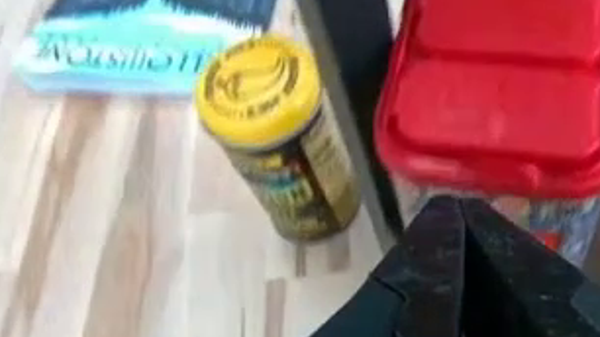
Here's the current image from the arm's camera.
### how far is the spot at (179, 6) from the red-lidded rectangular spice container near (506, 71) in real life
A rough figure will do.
34 centimetres

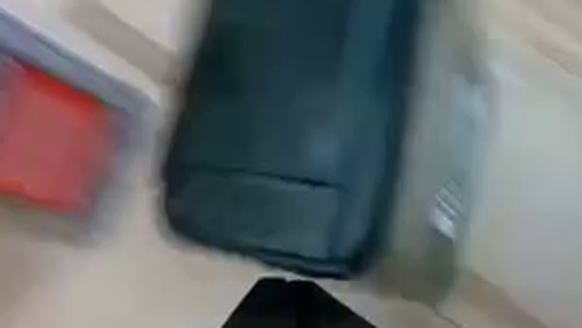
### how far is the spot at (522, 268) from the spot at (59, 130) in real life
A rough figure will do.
11 centimetres

